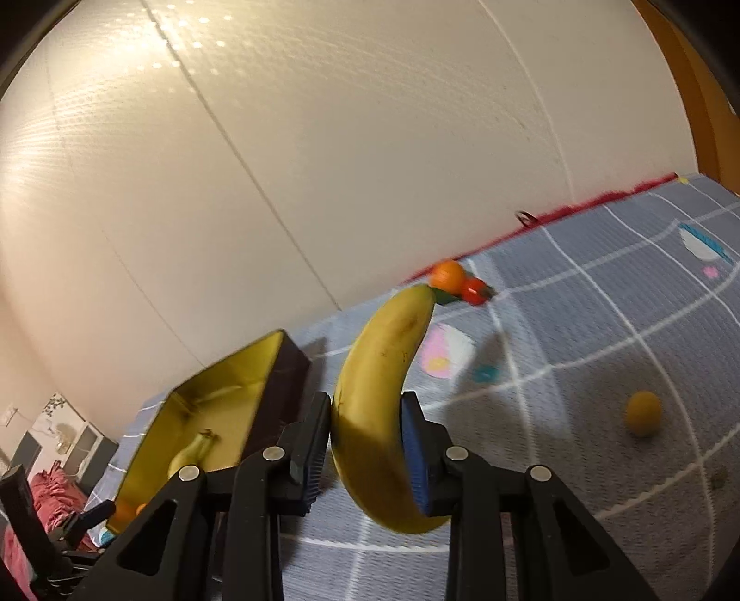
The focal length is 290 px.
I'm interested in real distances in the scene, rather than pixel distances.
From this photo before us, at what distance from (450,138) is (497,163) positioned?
6.8 centimetres

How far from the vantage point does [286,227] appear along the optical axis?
0.387 metres

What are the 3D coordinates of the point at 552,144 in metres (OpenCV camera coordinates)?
(0.249, -0.235, 0.257)

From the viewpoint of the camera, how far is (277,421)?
237 mm

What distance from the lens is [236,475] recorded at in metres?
0.066

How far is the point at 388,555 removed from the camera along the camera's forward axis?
0.407ft

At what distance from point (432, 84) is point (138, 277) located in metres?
0.650

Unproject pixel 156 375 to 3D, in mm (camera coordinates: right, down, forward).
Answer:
(-617, 156, 672)

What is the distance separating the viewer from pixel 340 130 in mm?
298

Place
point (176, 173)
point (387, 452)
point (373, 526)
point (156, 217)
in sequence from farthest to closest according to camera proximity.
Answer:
point (156, 217) > point (176, 173) > point (373, 526) > point (387, 452)

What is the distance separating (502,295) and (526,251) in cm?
7.9

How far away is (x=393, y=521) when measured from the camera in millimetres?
92

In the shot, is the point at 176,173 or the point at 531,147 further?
the point at 176,173

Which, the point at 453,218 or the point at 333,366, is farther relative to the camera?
the point at 453,218

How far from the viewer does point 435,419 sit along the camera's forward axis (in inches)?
7.55

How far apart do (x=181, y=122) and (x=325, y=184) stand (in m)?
0.271

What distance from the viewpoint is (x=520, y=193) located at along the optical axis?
308 mm

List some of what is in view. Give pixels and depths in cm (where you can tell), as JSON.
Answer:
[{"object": "yellow banana", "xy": [379, 384], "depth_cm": 12.0}, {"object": "small yellowish ball", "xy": [643, 413]}]
